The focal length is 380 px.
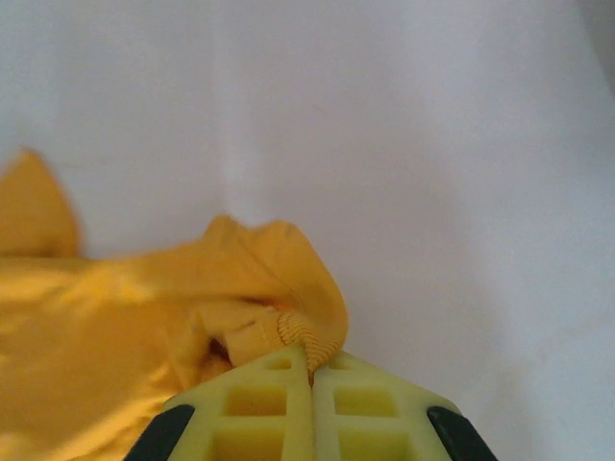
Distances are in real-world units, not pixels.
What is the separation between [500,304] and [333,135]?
186 millimetres

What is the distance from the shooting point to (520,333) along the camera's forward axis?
0.27 meters

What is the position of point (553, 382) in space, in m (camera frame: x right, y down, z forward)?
(0.171, 0.105, 0.259)

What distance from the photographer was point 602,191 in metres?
0.28

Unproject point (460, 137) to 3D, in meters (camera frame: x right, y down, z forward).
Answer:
(0.127, -0.076, 0.309)

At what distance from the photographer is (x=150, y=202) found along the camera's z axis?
0.33 metres

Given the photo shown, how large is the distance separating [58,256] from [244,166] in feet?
0.59

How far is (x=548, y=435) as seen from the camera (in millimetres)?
252

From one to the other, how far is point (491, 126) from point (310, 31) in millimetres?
184

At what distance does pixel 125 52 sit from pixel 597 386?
0.49m

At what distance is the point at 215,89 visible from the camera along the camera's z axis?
1.140ft

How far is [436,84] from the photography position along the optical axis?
32.2cm

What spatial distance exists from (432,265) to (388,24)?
0.731ft

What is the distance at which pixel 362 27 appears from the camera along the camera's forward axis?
13.57 inches

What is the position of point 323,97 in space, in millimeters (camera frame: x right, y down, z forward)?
(16, -117, 332)

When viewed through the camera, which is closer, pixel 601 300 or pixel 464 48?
pixel 601 300

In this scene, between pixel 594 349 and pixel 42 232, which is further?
pixel 42 232

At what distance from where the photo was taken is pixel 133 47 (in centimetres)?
37.1

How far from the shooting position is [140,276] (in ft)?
0.98

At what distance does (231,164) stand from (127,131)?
4.30 inches

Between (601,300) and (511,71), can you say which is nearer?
(601,300)
